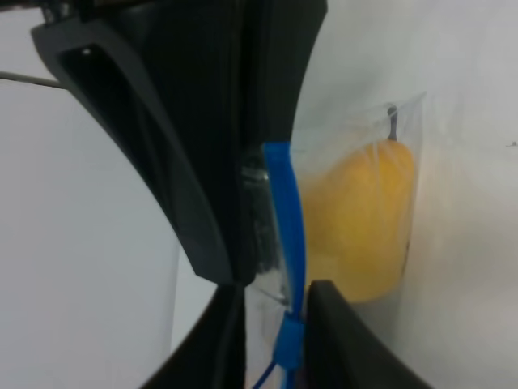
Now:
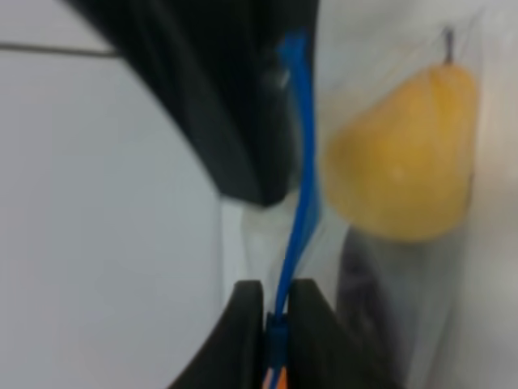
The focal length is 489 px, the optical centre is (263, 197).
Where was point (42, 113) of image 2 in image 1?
[8, 149]
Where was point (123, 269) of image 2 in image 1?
[73, 309]
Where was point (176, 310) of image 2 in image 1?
[122, 354]
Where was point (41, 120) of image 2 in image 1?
[6, 156]
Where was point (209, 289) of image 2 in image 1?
[158, 334]
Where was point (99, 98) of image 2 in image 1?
[66, 139]
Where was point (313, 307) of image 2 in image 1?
on the gripper
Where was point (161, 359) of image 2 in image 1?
out of view
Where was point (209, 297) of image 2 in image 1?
[157, 342]
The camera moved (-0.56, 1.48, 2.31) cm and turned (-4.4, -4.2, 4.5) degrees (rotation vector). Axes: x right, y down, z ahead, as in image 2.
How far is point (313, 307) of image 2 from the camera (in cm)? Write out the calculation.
Same point in image 1: it moves with the camera, so can't triangulate
Depth ≈ 10.4 cm
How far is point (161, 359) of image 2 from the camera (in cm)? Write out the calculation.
Same point in image 1: out of view, so can't triangulate
Depth ≈ 52.3 cm
